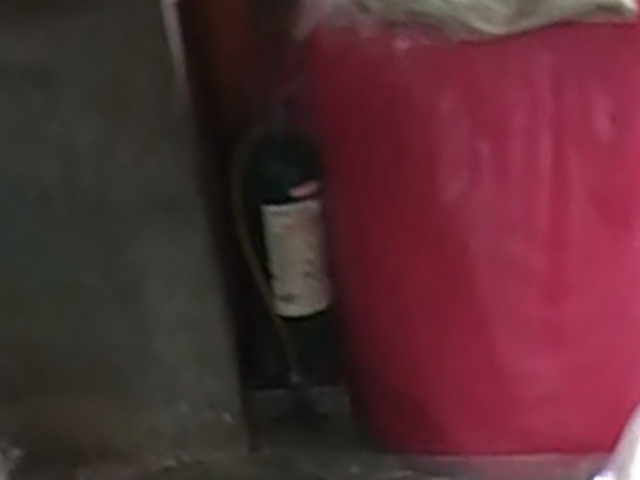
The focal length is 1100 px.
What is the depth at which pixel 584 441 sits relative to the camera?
1.948m

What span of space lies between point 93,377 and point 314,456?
0.422 m

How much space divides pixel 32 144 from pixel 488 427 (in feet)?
2.974

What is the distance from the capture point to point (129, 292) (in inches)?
75.14

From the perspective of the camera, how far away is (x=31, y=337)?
1893 mm

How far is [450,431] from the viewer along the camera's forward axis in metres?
1.929

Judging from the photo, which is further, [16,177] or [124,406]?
[124,406]

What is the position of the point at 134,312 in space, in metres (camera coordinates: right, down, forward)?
(-0.326, 0.128, 1.929)

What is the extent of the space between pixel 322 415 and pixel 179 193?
516 millimetres

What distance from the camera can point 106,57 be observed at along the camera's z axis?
1648mm

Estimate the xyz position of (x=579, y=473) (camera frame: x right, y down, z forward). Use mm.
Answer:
(441, 397, 1852)

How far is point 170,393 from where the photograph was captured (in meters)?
2.008

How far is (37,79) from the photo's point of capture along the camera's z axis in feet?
5.454

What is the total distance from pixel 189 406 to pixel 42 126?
1.969ft

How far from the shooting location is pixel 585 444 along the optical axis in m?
1.951

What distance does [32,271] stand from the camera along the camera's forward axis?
1844 mm

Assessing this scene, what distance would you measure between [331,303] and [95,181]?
1.575 feet

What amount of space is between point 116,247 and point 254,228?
24.1cm

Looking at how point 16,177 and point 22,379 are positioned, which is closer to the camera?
point 16,177

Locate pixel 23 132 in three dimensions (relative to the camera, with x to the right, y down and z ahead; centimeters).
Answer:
(-46.0, -16.7, 171.2)

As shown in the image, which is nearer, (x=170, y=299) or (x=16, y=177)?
(x=16, y=177)
